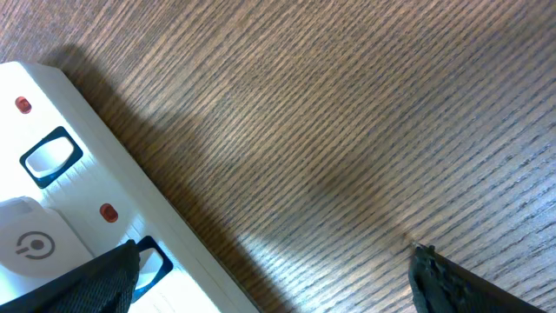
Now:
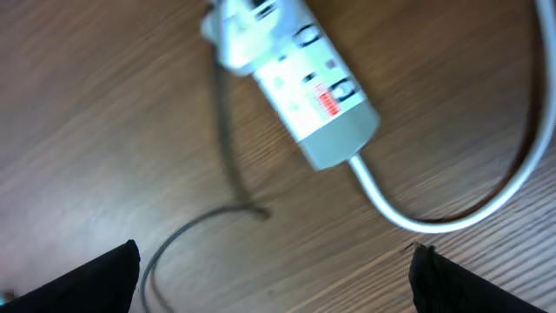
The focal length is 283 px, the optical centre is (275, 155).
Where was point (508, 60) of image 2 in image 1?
out of view
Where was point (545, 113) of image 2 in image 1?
out of view
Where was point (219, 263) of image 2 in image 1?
out of view
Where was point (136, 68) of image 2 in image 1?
out of view
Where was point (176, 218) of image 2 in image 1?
out of view
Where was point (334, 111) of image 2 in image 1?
out of view
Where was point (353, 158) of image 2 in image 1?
out of view
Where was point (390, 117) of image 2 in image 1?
out of view
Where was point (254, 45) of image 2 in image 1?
out of view
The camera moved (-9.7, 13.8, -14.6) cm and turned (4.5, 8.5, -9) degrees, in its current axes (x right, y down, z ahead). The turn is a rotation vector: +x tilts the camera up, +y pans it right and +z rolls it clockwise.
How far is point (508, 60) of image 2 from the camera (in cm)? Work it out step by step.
Match in image 1: out of view, so can't triangulate
Depth by eye: about 23.9 cm
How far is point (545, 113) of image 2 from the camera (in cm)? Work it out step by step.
Match in image 1: out of view, so can't triangulate
Depth by eye: about 23.4 cm
